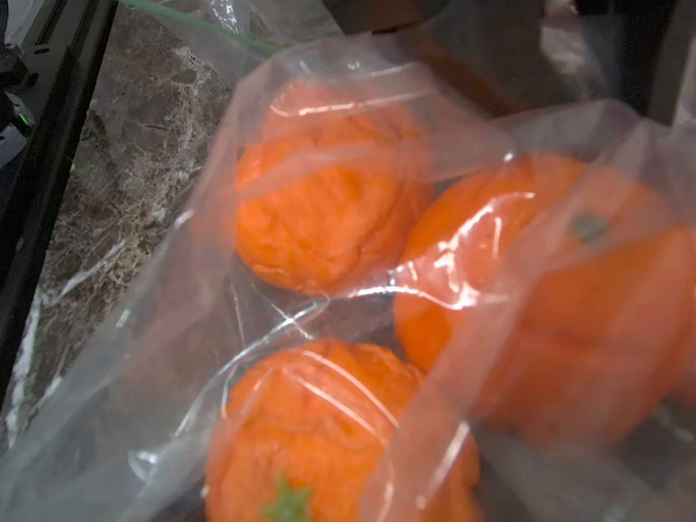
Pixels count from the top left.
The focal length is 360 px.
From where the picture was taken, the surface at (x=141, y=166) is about 8 inches away.
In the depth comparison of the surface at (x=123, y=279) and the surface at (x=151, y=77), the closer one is the surface at (x=123, y=279).
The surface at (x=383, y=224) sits 3 inches from the camera.
